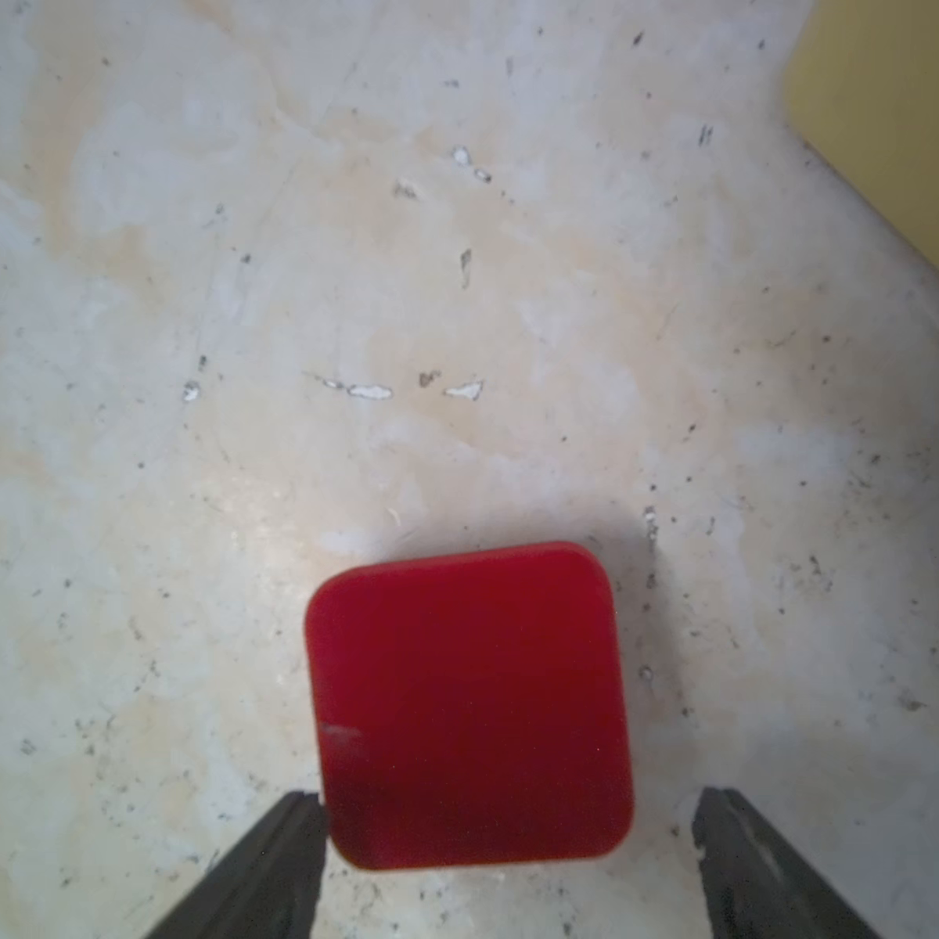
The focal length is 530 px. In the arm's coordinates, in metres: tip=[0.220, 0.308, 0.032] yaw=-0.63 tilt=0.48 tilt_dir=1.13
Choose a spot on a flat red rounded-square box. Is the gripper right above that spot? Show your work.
Flat red rounded-square box: pixel (469, 707)
Spot straight below the gripper: (515, 796)
Error right in the image ≈ -0.007 m
Error up in the image ≈ 0.017 m
Image right, in the arm's axes = (cos(yaw), sin(yaw)) = (cos(-0.63), sin(-0.63)) = (0.808, -0.589)
Image up, in the arm's axes = (-sin(yaw), cos(yaw)) = (0.589, 0.808)
Move = error right × image right + error up × image up = -0.007 × (0.808, -0.589) + 0.017 × (0.589, 0.808) = (0.004, 0.018) m
Goal = tip + move = (0.220, 0.308) + (0.004, 0.018) = (0.224, 0.326) m
Length of the move = √(0.004² + 0.018²) = 0.018 m
Lined up (within 0.02 m)? 0.018 < 0.02, so yes
